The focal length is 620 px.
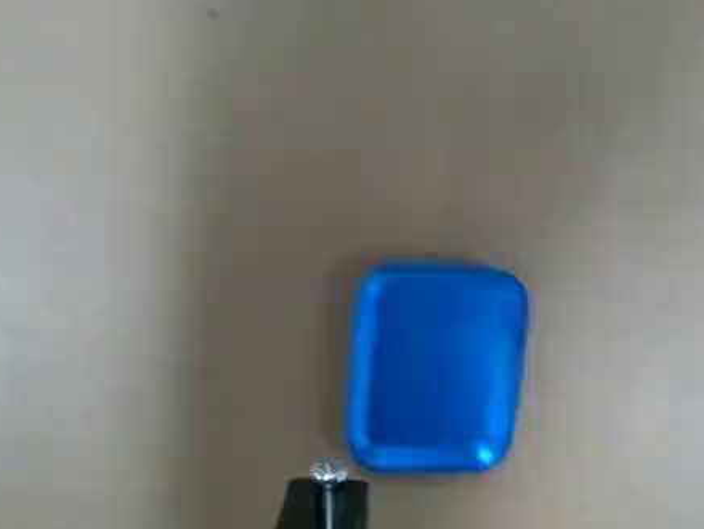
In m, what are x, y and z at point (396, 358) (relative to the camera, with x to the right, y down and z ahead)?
(0.022, 0.046, 0.304)

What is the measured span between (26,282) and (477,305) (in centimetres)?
21.4

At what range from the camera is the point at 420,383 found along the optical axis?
1.005 ft

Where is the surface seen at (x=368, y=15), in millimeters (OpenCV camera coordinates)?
(8, -116, 299)

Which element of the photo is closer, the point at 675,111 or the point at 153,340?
the point at 153,340

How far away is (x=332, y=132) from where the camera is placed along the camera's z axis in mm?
303

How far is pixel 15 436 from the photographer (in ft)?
0.98

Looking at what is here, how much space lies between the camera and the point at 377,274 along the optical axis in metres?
0.30

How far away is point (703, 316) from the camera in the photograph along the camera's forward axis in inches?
13.53

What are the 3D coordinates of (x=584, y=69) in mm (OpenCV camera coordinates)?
(117, -98, 317)

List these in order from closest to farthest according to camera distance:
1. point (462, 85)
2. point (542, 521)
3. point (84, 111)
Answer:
1. point (84, 111)
2. point (462, 85)
3. point (542, 521)

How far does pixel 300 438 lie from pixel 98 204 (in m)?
0.15

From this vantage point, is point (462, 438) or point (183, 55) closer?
point (183, 55)

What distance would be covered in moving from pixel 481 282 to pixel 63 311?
201 millimetres

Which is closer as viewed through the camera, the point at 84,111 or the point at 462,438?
the point at 84,111

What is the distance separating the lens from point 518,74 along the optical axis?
31.3cm

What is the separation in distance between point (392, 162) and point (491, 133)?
53 millimetres

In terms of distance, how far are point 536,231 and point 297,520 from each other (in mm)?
236

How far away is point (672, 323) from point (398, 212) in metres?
0.17

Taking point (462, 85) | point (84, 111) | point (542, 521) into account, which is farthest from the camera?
point (542, 521)

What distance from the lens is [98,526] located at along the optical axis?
30.9cm

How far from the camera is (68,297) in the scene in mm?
294

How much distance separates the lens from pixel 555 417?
339 millimetres
